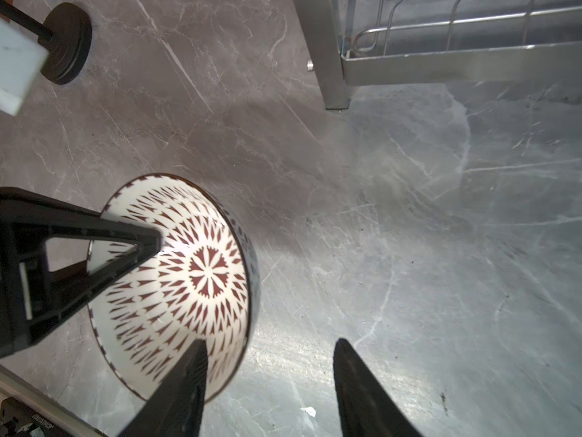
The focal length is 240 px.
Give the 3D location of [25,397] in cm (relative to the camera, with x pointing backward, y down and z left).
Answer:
(-33.3, 24.7, 39.2)

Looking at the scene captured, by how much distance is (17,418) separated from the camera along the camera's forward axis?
0.321 m

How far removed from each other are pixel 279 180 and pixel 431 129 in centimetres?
13.2

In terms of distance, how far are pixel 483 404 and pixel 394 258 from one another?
10.7cm

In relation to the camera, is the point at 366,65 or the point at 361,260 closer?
the point at 366,65

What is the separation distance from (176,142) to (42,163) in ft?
0.906

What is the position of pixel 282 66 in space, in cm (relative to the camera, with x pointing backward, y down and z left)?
(-24.4, -14.3, 1.0)

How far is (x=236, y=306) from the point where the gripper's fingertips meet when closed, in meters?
0.063

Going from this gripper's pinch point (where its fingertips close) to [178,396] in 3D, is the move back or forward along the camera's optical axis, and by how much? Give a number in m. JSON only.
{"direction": "back", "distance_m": 0.029}

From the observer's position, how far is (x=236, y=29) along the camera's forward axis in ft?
0.862

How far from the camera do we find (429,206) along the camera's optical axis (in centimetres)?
20.2

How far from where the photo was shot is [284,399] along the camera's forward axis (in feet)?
0.747

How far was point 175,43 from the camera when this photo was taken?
11.34 inches

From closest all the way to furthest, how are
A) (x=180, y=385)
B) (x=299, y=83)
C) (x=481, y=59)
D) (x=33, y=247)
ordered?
1. (x=180, y=385)
2. (x=33, y=247)
3. (x=481, y=59)
4. (x=299, y=83)

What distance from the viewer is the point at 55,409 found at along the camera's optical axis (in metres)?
0.319

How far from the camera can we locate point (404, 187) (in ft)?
0.682

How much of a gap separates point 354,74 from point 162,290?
195mm

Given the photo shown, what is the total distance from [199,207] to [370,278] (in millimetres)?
148

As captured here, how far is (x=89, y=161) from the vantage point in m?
0.325

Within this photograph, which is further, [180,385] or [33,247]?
[33,247]

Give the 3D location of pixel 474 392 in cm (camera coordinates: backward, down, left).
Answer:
(-18.9, 11.5, -13.0)

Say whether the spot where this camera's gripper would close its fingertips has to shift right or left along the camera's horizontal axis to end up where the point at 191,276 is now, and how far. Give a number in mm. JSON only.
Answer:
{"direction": "left", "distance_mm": 65}

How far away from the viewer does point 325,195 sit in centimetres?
22.6

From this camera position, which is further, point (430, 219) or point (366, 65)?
point (430, 219)

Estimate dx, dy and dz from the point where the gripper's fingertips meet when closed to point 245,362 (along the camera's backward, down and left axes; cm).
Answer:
(-14.6, 8.3, 3.8)

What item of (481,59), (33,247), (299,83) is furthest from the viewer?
(299,83)

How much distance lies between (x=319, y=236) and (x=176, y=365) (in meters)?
0.164
